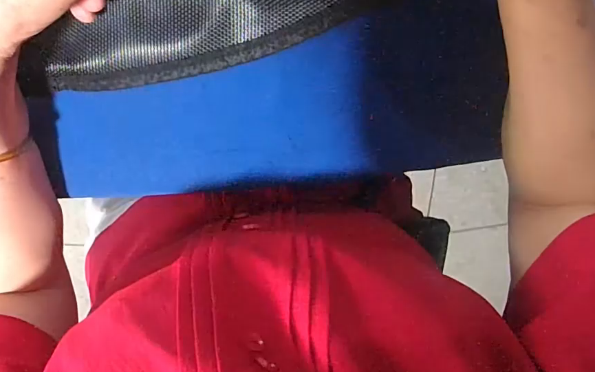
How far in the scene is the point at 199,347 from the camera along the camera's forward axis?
18.1 cm

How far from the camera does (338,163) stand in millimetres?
284

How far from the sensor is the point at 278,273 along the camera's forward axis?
218 mm

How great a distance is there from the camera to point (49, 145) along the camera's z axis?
25.2 cm

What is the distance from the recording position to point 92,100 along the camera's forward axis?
24.1cm

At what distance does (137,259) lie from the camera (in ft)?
1.135

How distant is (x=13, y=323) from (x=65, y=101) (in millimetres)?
161

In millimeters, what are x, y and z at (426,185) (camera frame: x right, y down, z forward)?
(351, 7, 1102)

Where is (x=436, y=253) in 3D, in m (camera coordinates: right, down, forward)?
(0.161, 0.078, 0.457)

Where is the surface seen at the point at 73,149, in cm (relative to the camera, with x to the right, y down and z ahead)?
(-15.1, -2.3, 25.6)

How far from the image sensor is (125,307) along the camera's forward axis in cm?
19.7

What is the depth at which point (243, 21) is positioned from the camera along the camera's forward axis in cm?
23.1

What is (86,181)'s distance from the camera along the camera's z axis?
26.9 centimetres

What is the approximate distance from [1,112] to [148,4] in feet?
0.355
